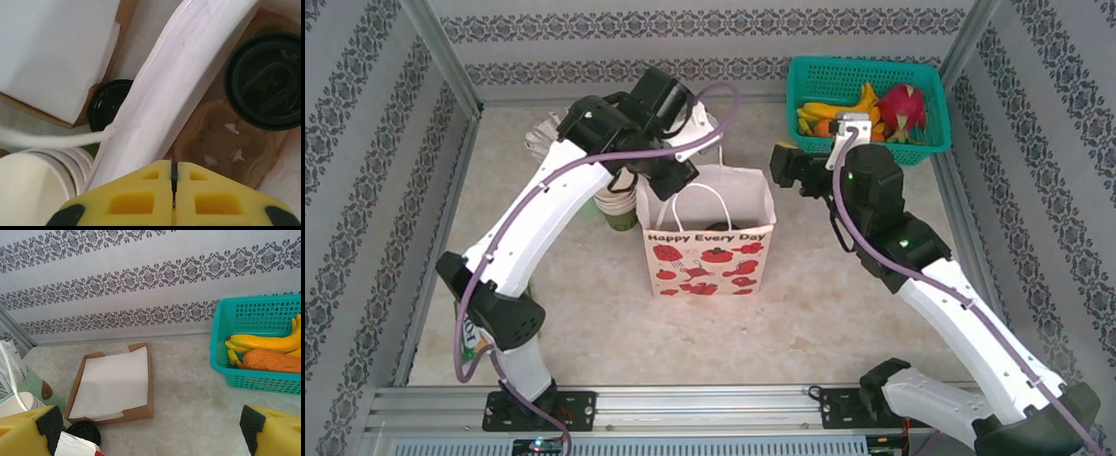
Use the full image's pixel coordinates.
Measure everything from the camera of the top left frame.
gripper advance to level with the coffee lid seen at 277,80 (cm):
14.7
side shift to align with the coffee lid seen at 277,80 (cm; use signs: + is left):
-8.9
